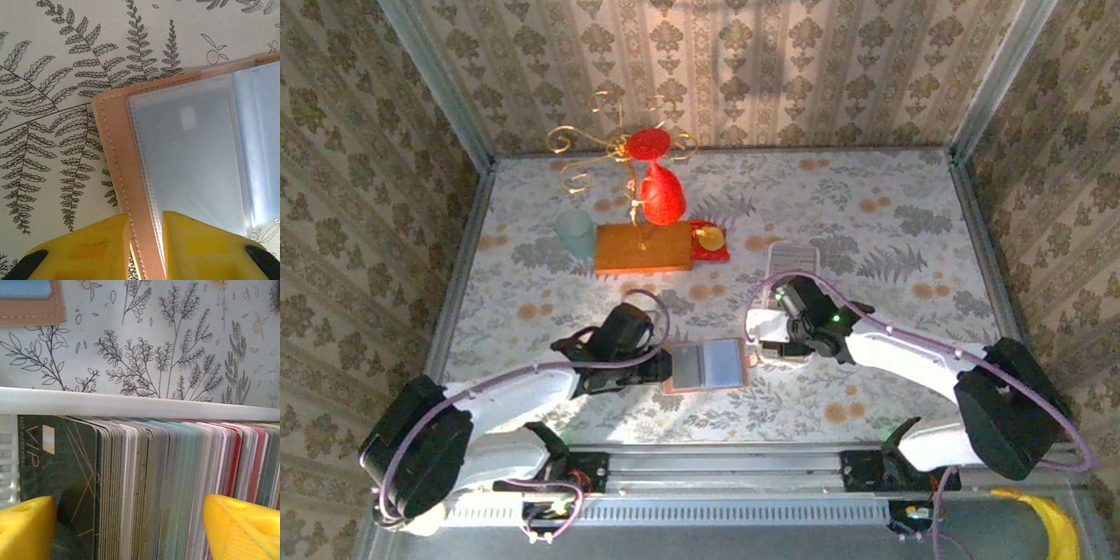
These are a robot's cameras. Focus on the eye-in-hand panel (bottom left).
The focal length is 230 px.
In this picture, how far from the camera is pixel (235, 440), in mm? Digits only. 108
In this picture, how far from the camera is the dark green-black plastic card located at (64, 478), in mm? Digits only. 85
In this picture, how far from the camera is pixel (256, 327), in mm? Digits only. 191
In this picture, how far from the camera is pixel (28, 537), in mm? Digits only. 68
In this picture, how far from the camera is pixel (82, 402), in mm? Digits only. 81
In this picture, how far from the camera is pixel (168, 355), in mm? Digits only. 148
